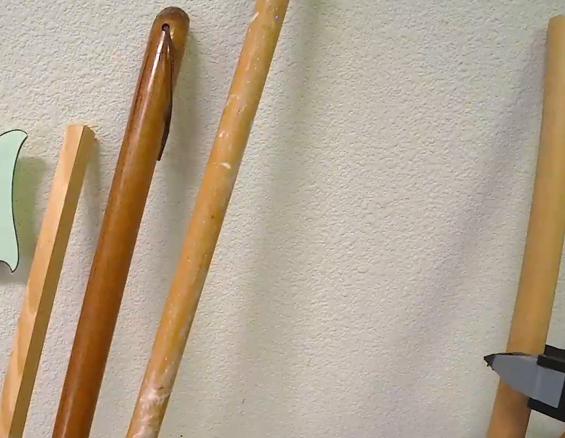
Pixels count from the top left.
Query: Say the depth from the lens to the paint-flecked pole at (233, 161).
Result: roughly 38.6 cm
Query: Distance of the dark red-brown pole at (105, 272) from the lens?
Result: roughly 39.6 cm
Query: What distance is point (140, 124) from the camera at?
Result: roughly 40.7 cm
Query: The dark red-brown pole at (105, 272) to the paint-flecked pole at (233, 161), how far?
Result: roughly 13.4 cm
